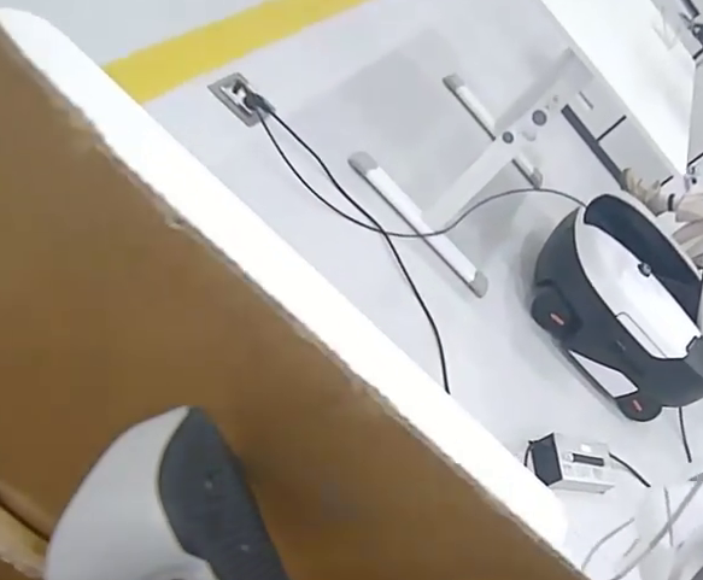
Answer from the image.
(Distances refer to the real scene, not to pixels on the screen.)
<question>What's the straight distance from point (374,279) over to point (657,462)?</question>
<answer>That's roughly 1.16 m.</answer>
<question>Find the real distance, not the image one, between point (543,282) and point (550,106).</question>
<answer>Close to 0.60 m.</answer>
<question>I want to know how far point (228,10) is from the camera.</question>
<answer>About 1.83 m from the camera.</answer>
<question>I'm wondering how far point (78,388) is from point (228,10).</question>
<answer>It's about 1.86 m.</answer>
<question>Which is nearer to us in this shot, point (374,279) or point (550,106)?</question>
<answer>Pretty sure it's point (550,106).</answer>
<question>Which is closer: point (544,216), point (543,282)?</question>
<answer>Pretty sure it's point (543,282).</answer>
